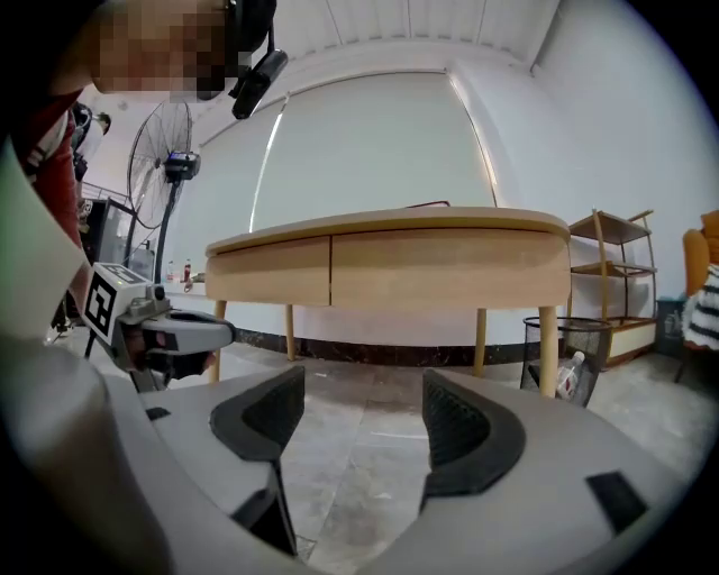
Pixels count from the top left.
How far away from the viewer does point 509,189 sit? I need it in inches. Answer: About 28.1 inches
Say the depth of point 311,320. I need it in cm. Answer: About 80.6 centimeters
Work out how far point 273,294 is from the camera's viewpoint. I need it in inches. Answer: About 11.6 inches
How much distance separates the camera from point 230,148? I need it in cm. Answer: About 135.9 centimeters
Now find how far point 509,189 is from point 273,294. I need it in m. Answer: About 1.234 meters
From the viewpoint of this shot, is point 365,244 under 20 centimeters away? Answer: No
